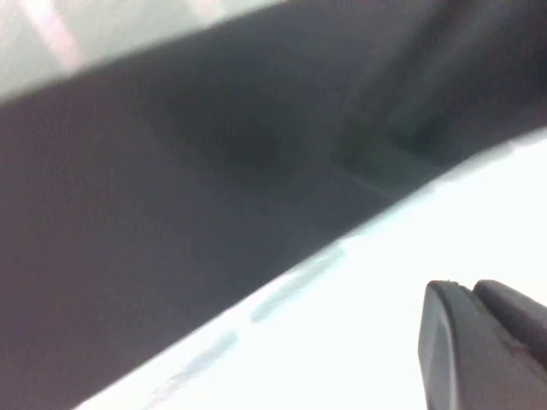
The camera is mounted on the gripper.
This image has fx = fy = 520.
- How far does the point at (135, 225) sit from the point at (67, 360)? Report lengths in cm.
- 4.1 centimetres.
- What's the extra depth of the point at (445, 272) beyond the point at (53, 175)? Report lengths in cm.
- 4.9 centimetres.
- The point at (135, 225) is how far from the camera? Report lengths in cm.
- 15.1 centimetres.
- How far back from the lens is the point at (306, 333)? Report lengths in cm.
- 16.8 centimetres.
- What distance is the point at (67, 360) from the camera at? Report lengths in cm.
- 13.9 centimetres.
- Is the point at (289, 329) more distant from the camera than 7 centimetres? Answer yes or no.
- Yes.
- From where this photo was taken, how far away is the point at (531, 231)? Report lengths in cm.
- 21.5 centimetres.
